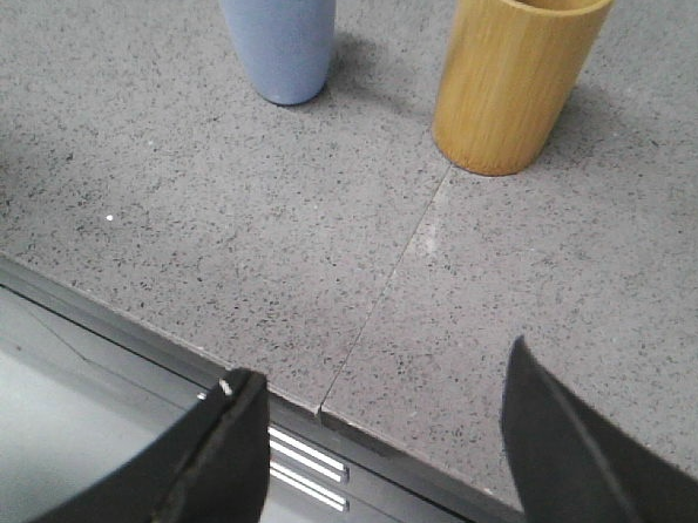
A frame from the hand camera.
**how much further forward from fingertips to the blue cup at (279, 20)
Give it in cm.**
27.0 cm

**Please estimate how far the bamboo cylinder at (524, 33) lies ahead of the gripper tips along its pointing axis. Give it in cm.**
21.7 cm

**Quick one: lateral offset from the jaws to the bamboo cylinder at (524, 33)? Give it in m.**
right 0.073 m

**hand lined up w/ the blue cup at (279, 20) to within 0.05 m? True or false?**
false

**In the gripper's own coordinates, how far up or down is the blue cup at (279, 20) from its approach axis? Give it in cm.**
up 7.6 cm

